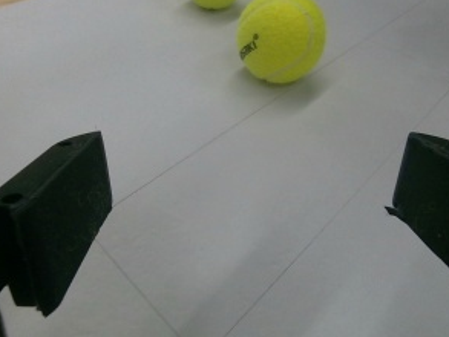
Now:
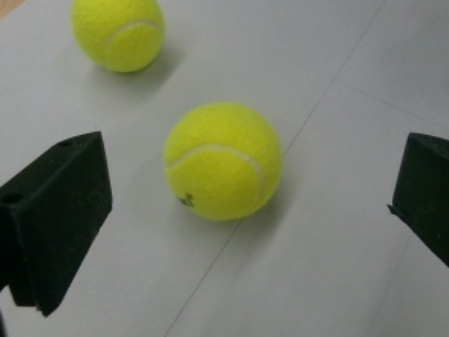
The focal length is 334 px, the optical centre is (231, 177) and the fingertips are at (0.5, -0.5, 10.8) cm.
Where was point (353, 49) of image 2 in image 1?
[384, 26]
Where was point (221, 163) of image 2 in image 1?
[284, 9]
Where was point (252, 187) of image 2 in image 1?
[303, 35]
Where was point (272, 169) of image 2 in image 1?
[320, 31]
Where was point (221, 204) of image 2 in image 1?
[279, 44]
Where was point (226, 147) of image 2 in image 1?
[289, 1]
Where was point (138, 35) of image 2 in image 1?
out of view
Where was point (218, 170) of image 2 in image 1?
[281, 14]
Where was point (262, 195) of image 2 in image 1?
[309, 53]
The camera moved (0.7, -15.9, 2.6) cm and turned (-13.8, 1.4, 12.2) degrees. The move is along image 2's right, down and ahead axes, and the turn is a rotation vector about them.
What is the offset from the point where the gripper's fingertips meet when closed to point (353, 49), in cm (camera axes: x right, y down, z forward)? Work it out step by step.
In image 1: (384, 26)
Lens distortion: small
Without the rotation = (384, 26) rotated by (13.8, -1.4, -12.2) degrees = (349, -118)
Disparity in y = -118 - 49 = -167 px
Pixels from centre = -118 - 177 = -295 px
Depth = (focal length * move down - pixels from centre * move ahead) / disparity = (334 * (-15.9) - (-295) * 2.6) / (-167) = (-5310.6 - (-767)) / (-167) = -4543.6 / (-167) = 27.2 cm
Right of the camera = (x - centre x) * depth / focal length = (353 - 231) * 27.2 / 334 = 9.9 cm
Down from the camera = (y - centre y) * depth / focal length = (49 - 177) * 27.2 / 334 = -10.4 cm
Offset = (right, down, depth) - fingertips = (9.9, -10.4, 27.2) - (0.5, -0.5, 10.8) = (9.4, -9.9, 16.4) cm
Between the fingers? no
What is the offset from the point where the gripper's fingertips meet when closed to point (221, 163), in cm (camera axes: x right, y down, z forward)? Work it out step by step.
In image 1: (284, 9)
Lens distortion: small
Without the rotation = (284, 9) rotated by (13.8, -1.4, -12.2) degrees = (232, -116)
Disparity in y = -116 - 163 = -279 px
Pixels from centre = -116 - 177 = -293 px
Depth = (focal length * move down - pixels from centre * move ahead) / disparity = (334 * (-15.9) - (-293) * 2.6) / (-279) = (-5310.6 - (-761.8)) / (-279) = -4548.8 / (-279) = 16.3 cm
Right of the camera = (x - centre x) * depth / focal length = (221 - 231) * 16.3 / 334 = -0.5 cm
Down from the camera = (y - centre y) * depth / focal length = (163 - 177) * 16.3 / 334 = -0.7 cm
Offset = (right, down, depth) - fingertips = (-0.5, -0.7, 16.3) - (0.5, -0.5, 10.8) = (-1.0, -0.2, 5.5) cm
Between the fingers? no
